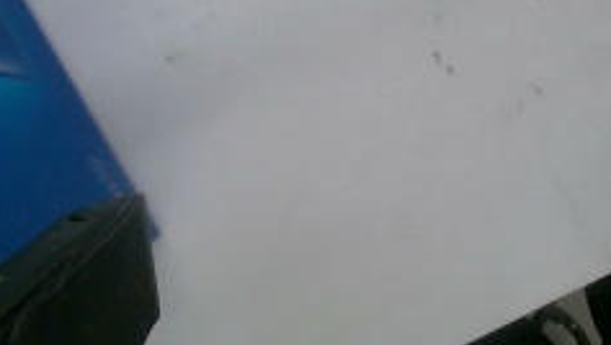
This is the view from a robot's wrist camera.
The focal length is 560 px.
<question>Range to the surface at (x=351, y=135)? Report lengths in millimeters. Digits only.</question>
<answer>310</answer>
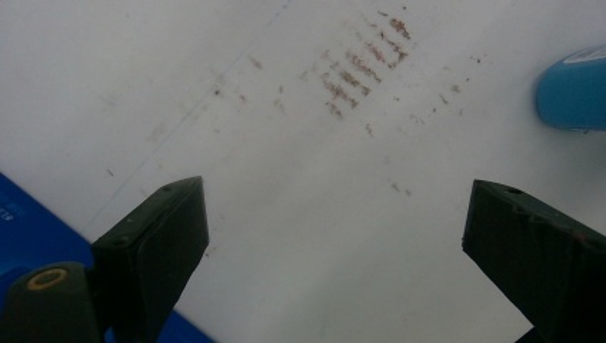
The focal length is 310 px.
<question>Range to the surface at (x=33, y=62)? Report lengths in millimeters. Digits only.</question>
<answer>202</answer>
